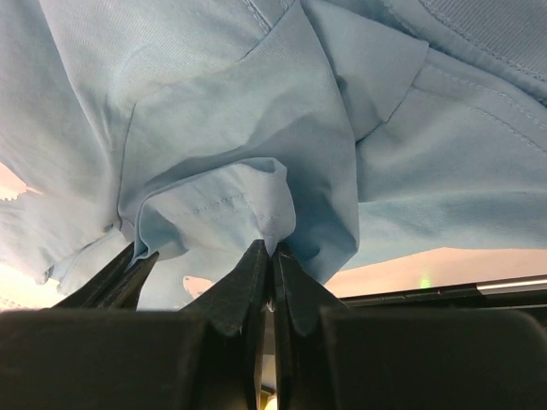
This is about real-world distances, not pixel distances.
Q1. How much is the distance from pixel (x=17, y=2) to pixel (x=403, y=287)?
A1. Just about 24.6 centimetres.

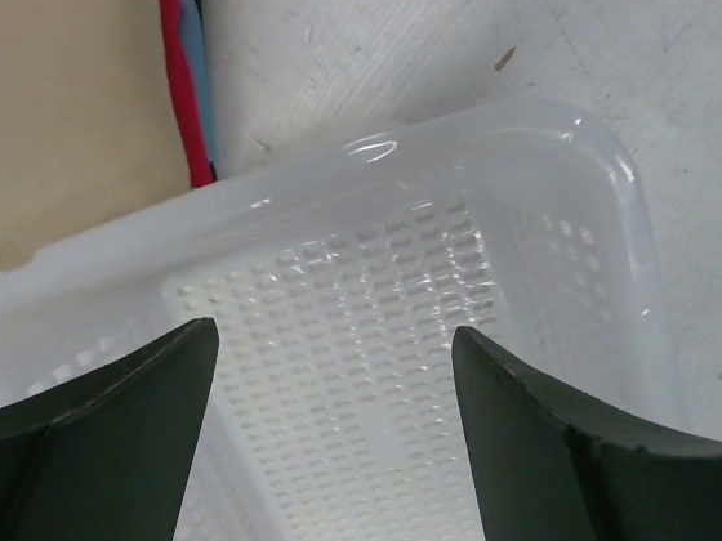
Q2. How much is the distance from pixel (x=399, y=23) to pixel (x=164, y=446)?
A2. Just about 20.9 centimetres.

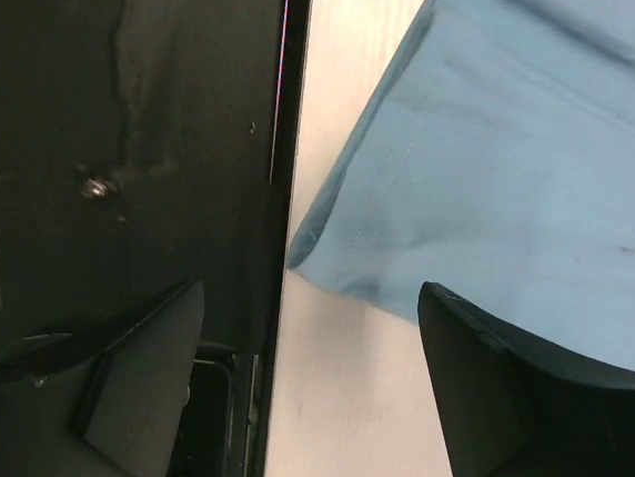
Q3. How much is the distance from pixel (x=463, y=89) to pixel (x=326, y=429)?
A3. Just about 18.5 centimetres.

